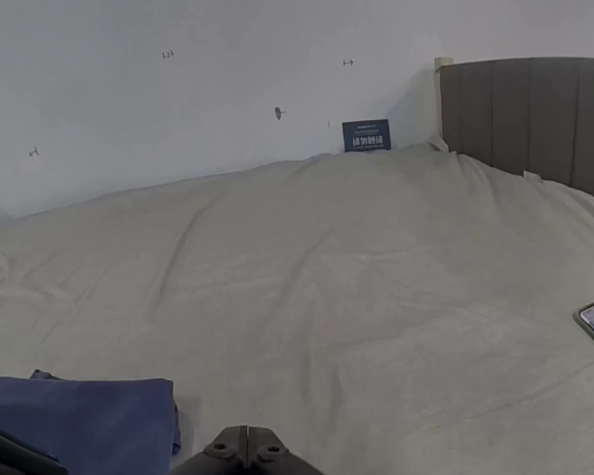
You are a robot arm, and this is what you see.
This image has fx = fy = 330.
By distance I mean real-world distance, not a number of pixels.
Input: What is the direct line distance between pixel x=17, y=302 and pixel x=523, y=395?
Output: 66.2 cm
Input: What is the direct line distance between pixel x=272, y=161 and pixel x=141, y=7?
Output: 74.6 cm
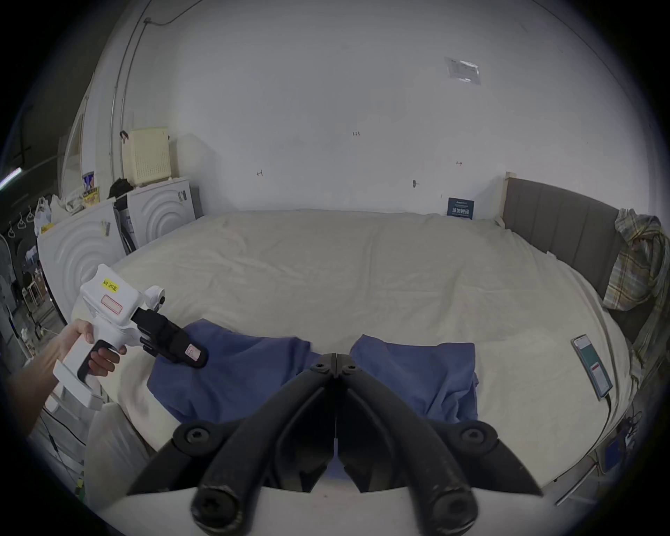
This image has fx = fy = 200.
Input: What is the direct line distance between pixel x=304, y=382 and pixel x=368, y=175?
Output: 115.9 cm
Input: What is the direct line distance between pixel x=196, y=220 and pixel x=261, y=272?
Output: 100.7 cm
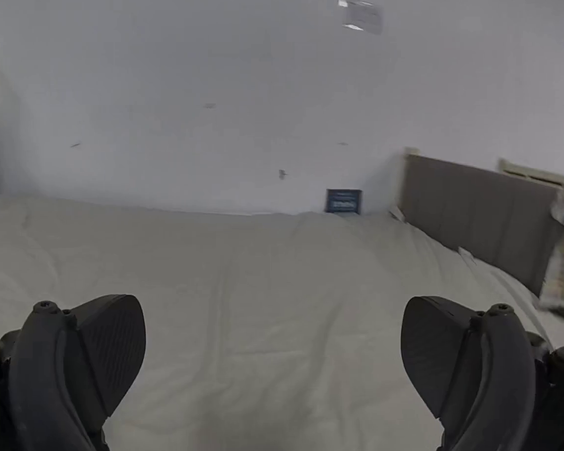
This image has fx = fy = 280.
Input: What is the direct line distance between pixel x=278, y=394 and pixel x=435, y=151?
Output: 137.9 cm
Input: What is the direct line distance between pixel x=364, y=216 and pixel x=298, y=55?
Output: 77.8 cm
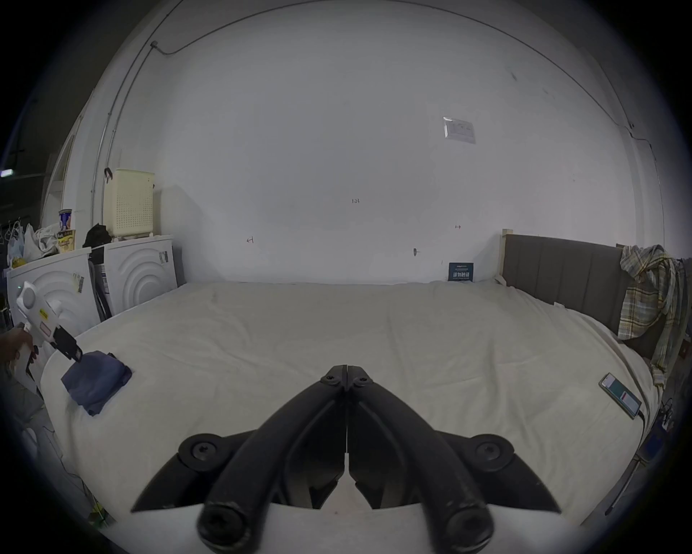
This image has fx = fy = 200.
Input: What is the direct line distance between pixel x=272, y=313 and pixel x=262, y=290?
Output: 32.9 cm
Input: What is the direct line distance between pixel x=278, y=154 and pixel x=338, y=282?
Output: 85.4 cm
